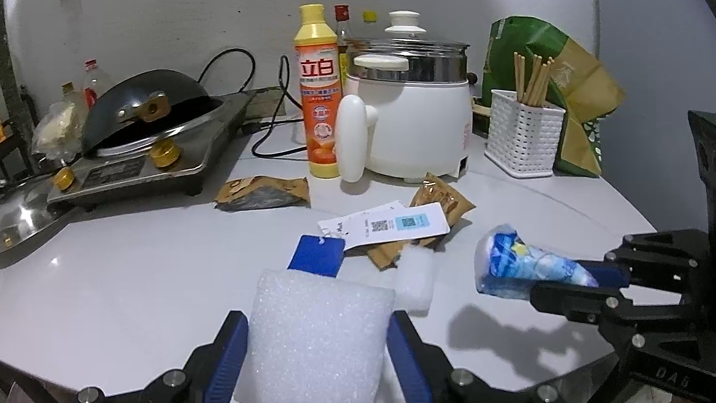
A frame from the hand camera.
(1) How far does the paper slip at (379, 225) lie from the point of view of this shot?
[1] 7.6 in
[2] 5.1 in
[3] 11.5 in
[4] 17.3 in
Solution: 3
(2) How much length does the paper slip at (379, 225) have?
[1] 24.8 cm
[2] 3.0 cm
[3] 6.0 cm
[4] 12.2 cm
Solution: 4
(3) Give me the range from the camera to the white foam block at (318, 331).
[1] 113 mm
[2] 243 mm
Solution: 1
